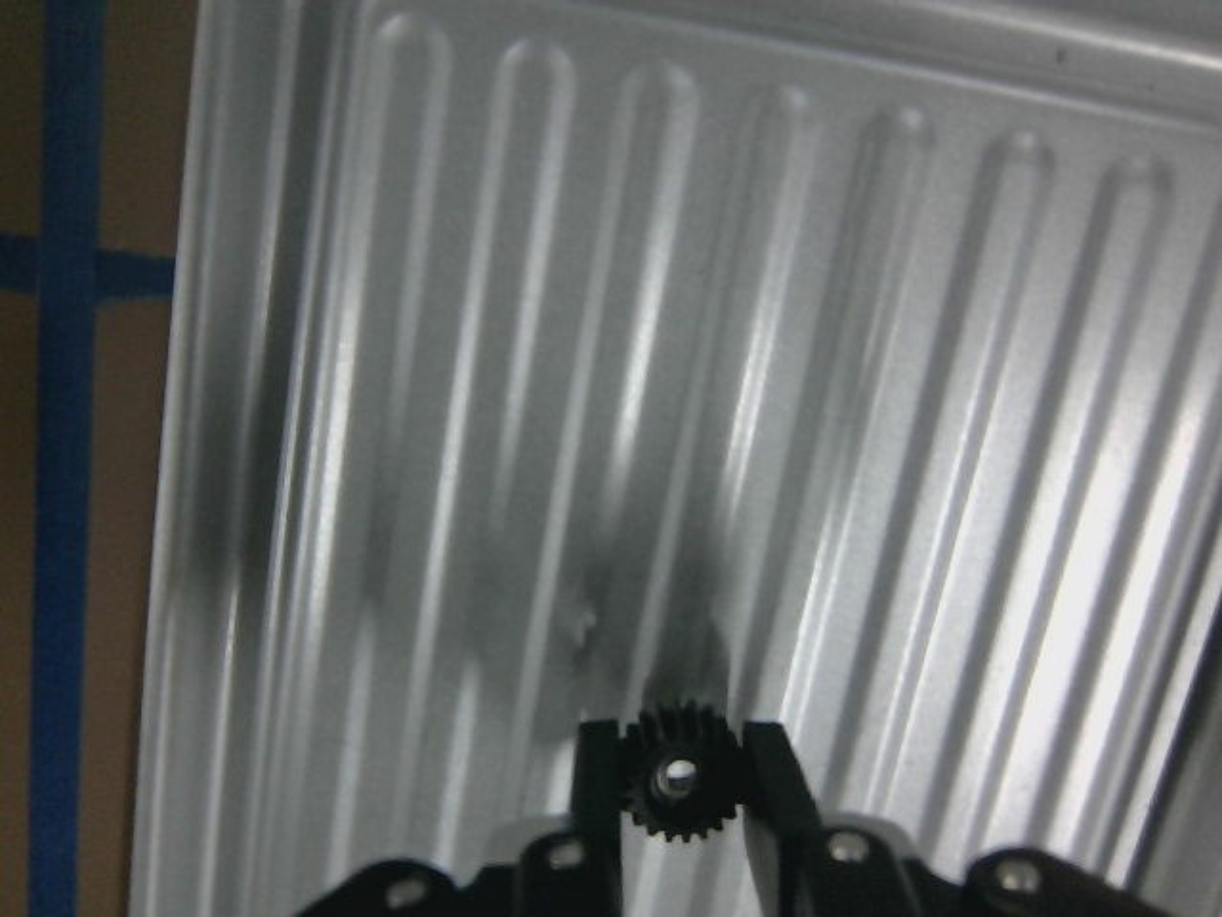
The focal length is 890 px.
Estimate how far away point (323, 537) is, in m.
0.160
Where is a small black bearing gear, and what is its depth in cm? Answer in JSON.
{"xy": [680, 753], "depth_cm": 14.5}
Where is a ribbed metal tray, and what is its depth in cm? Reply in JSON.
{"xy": [745, 358], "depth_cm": 15.4}
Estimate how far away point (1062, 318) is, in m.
0.153
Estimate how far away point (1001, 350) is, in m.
0.154
